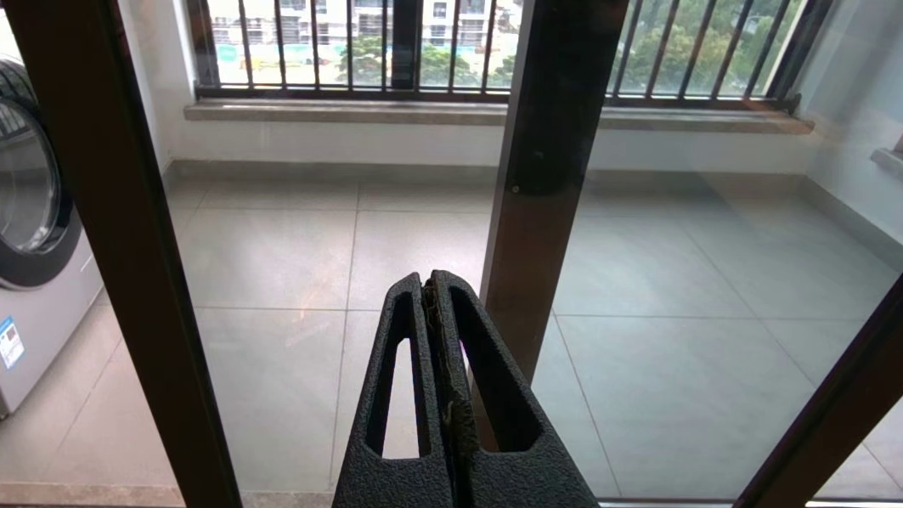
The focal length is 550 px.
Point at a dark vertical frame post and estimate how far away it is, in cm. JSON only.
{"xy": [572, 28], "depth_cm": 48.3}
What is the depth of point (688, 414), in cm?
80.6
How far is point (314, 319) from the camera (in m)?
0.69
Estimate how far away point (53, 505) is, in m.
1.07
